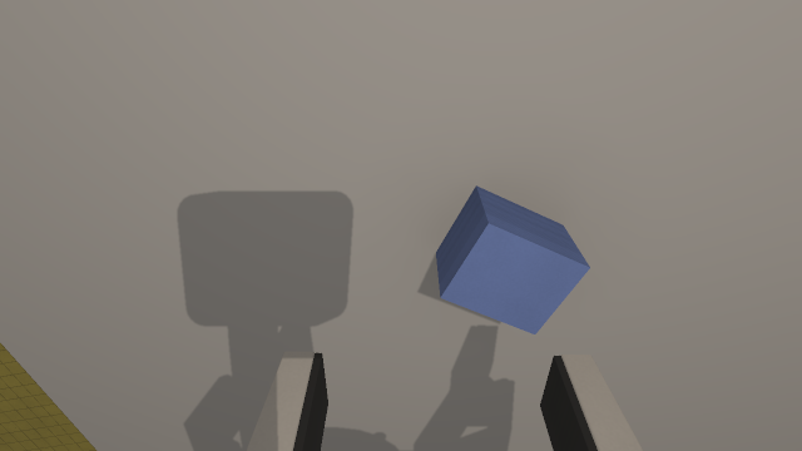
| the block lateral side relative to the gripper | right |
| the point at <367, 112> lateral offset from the gripper axis | left: 21 mm |
| the point at <488, 267> sideways correction | right: 18 mm |
| the point at <87, 263> left-right relation to gripper | left |
| forward reach from fingertips to the block | 30 mm |
